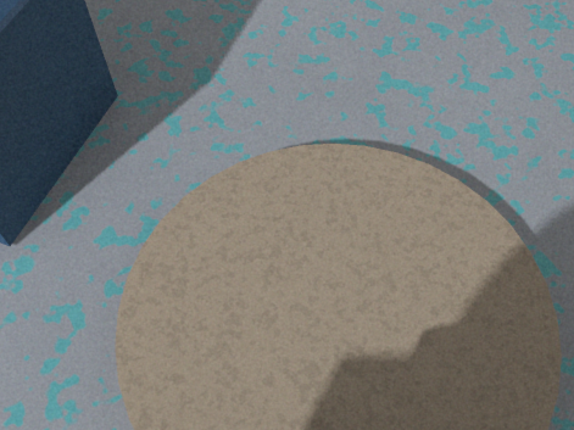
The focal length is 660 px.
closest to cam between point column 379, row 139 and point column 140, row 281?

Point column 140, row 281

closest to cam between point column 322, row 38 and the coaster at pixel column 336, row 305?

The coaster at pixel column 336, row 305

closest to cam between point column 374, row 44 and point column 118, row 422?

Point column 118, row 422

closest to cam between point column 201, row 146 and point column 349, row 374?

Point column 349, row 374

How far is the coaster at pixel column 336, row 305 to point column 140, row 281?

About 4.1 centimeters

